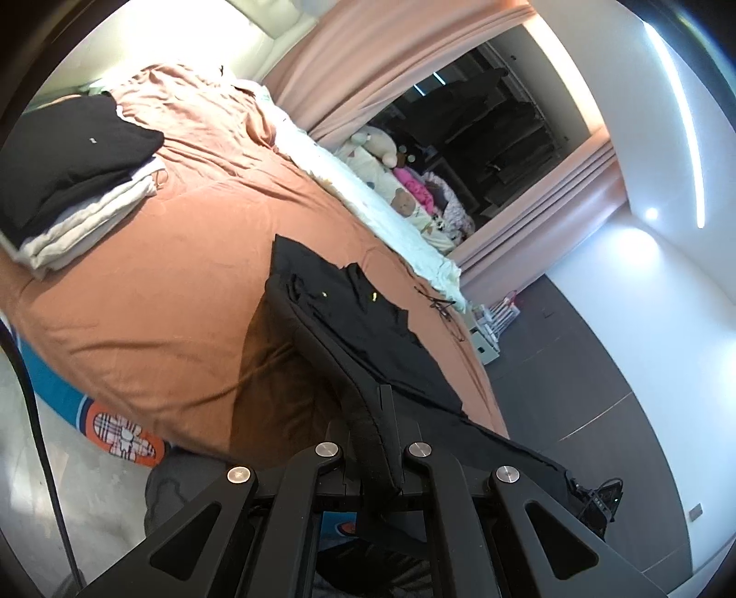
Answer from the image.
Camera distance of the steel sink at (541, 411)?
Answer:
I don't see a steel sink.
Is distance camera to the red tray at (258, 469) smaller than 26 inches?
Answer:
I can't answer that: there isn't a red tray in the photo.
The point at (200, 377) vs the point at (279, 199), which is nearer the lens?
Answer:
Comparing the point at (200, 377) and the point at (279, 199), the smaller distance from the camera belongs to the point at (200, 377).
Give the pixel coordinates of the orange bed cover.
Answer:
(175, 285)
